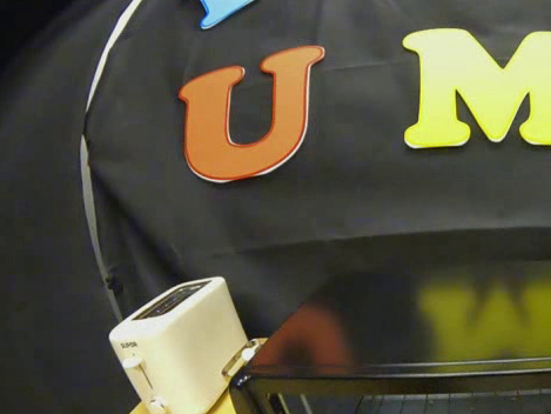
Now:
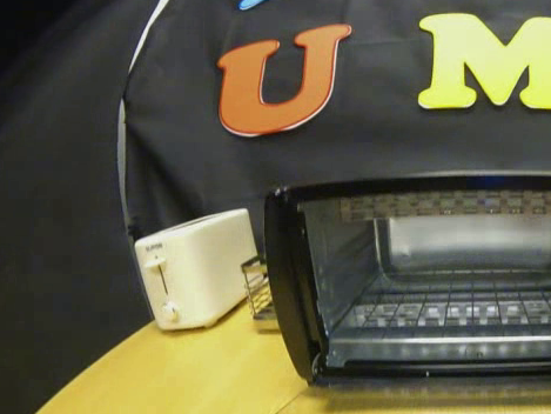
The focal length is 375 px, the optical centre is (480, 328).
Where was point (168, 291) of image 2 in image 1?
[152, 386]
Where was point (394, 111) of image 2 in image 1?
[378, 150]
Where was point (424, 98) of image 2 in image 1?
[411, 135]
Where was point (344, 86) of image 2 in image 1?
[321, 121]
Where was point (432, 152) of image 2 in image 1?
[423, 200]
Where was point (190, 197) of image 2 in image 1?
[165, 252]
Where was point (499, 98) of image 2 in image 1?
[497, 133]
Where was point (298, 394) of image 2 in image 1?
out of view
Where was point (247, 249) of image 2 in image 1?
[229, 330]
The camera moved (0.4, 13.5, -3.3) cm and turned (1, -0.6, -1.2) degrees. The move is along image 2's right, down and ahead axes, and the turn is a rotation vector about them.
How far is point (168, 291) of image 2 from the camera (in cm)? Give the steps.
Same point in image 1: (152, 386)
Lens distortion: too large to triangulate
Depth by eye ≈ 36.6 cm
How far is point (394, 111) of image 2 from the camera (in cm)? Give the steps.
Same point in image 1: (378, 150)
Lens distortion: too large to triangulate
Depth by eye ≈ 56.2 cm
